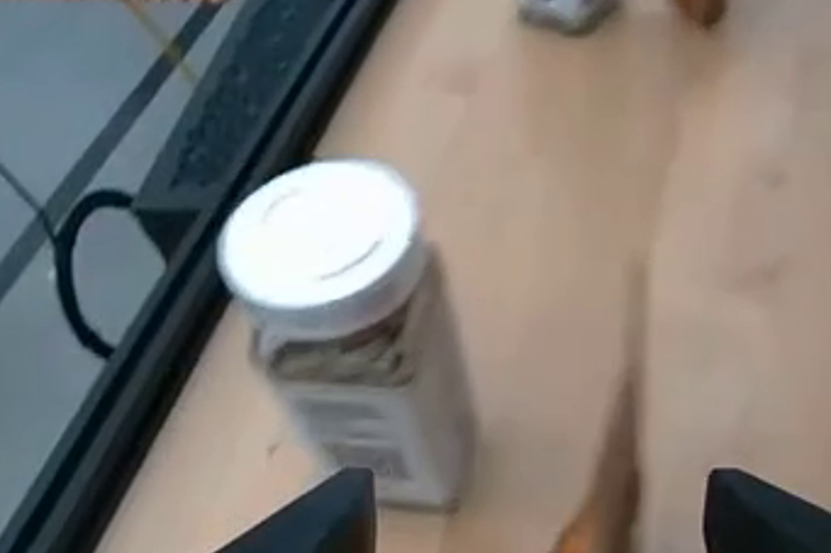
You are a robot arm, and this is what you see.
I want to know how far the white-lidded cylindrical jar is from the camera.
approx. 0.170 meters

Can you estimate how wide the white-lidded cylindrical jar actually is?
approx. 0.049 meters

